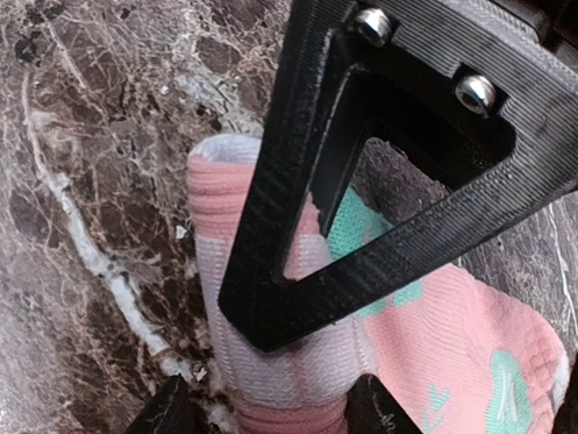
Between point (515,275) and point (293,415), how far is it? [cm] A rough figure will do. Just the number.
17

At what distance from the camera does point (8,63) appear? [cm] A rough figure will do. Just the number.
10

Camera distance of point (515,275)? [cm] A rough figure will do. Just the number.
19

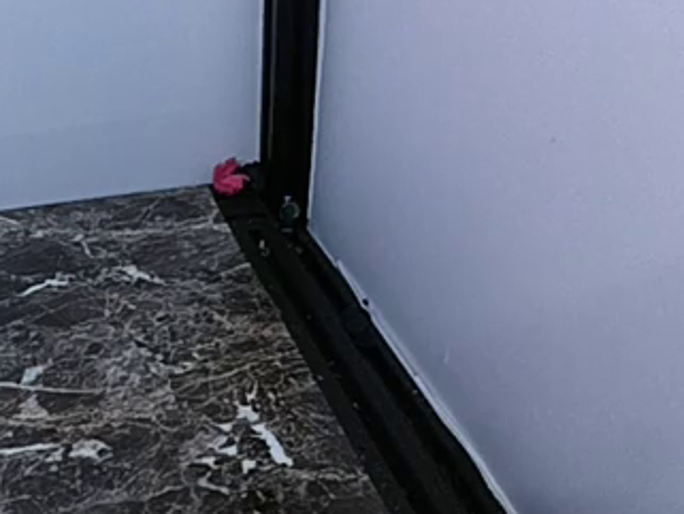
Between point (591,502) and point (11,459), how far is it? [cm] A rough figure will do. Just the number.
23

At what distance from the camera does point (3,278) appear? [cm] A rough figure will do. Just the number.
37

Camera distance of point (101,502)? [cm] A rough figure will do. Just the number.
26

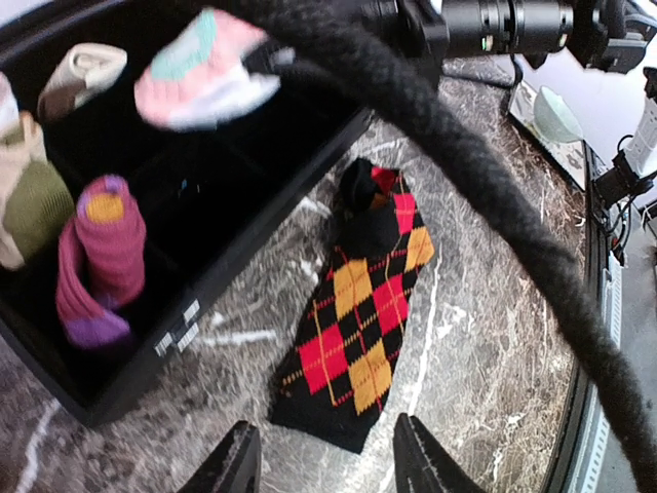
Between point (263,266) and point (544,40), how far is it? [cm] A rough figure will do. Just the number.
25

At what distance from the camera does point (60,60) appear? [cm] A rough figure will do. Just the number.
20

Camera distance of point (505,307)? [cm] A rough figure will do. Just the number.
33

